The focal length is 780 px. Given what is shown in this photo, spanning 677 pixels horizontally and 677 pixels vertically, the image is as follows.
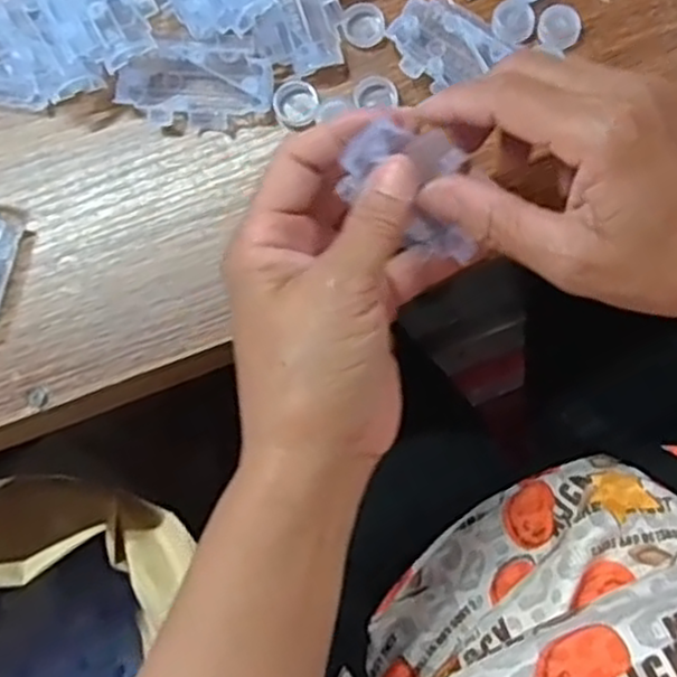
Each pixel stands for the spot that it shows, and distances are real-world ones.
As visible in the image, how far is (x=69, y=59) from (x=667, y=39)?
0.276 m

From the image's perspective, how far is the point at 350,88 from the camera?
1.180 ft

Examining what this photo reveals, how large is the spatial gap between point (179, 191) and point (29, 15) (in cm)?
10.4

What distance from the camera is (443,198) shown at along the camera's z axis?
0.276 metres

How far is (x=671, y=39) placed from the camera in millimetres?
340

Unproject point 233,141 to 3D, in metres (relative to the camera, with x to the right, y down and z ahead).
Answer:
(-0.048, -0.093, 0.366)

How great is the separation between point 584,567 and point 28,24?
1.114 ft

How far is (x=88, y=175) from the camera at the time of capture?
0.375m

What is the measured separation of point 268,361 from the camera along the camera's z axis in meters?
0.272

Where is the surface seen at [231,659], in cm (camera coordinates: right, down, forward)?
(-3.2, 10.1, 28.5)

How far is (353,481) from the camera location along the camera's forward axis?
0.966 feet

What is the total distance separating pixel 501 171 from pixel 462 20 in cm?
8.4

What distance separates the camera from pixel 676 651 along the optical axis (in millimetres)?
251

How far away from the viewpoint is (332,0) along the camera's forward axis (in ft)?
1.131

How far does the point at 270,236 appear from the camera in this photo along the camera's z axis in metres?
0.287

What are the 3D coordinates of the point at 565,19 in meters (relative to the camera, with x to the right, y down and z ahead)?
(0.108, -0.153, 0.344)
